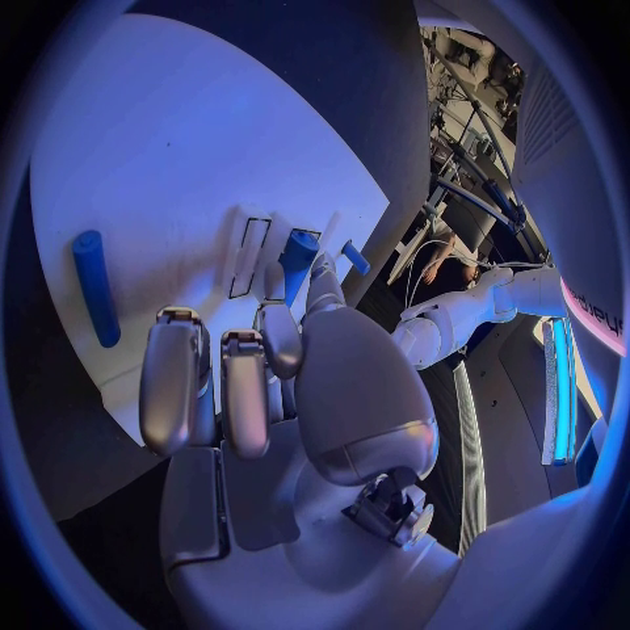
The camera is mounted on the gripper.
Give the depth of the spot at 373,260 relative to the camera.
460 millimeters
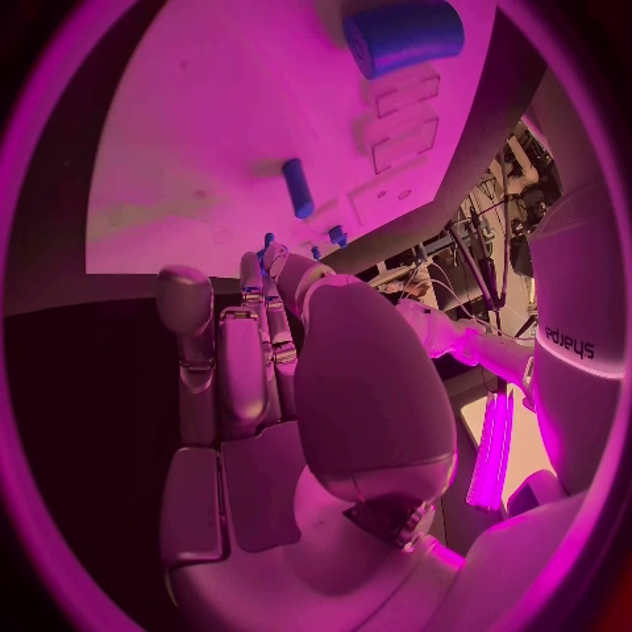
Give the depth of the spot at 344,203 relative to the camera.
217 millimeters
